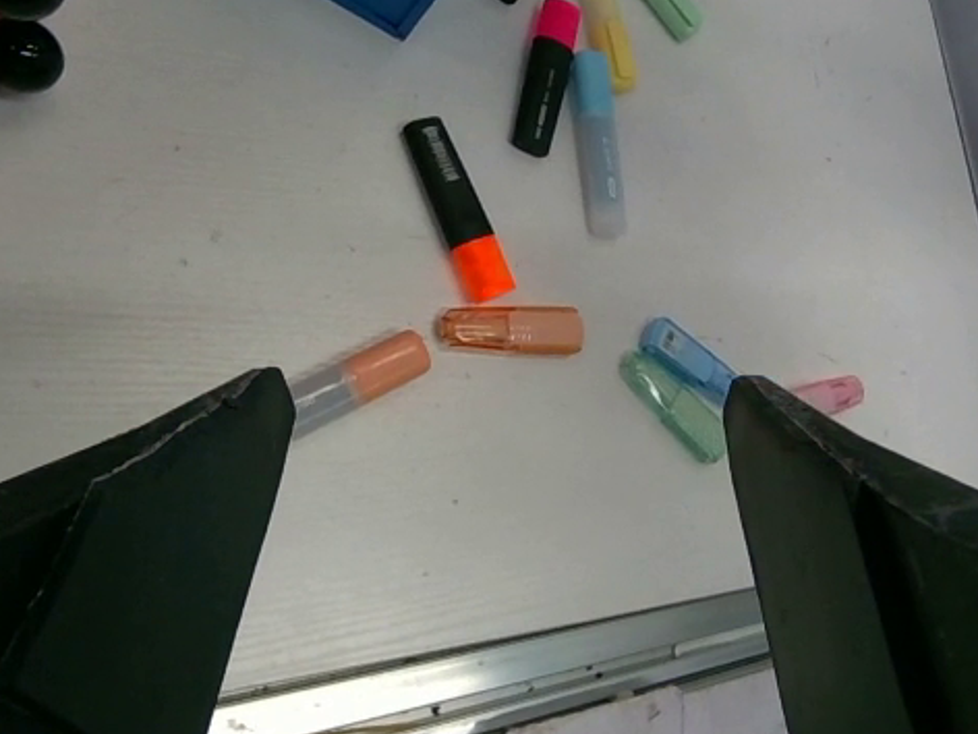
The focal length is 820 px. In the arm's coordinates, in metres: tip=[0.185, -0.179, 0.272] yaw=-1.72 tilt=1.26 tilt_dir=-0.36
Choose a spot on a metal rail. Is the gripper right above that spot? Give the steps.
Metal rail: pixel (487, 676)
Going straight down, the gripper lands at: (208, 489)
Gap right in the picture ≈ 0.144 m
Gap up in the picture ≈ -0.085 m
Picture right, in the arm's axes = (cos(yaw), sin(yaw)) = (cos(-1.72), sin(-1.72)) = (-0.149, -0.989)
Picture up, in the arm's axes = (-sin(yaw), cos(yaw)) = (0.989, -0.149)
Move = gap right * picture right + gap up * picture up = 0.144 * (-0.149, -0.989) + (-0.085) * (0.989, -0.149) = (-0.106, -0.130) m
Goal = tip + move = (0.185, -0.179) + (-0.106, -0.130) = (0.079, -0.309) m
Distance to move = sqrt((-0.106)^2 + (-0.130)^2) = 0.168 m
Lined up (within 0.02 m)? 0.168 >= 0.02, so no
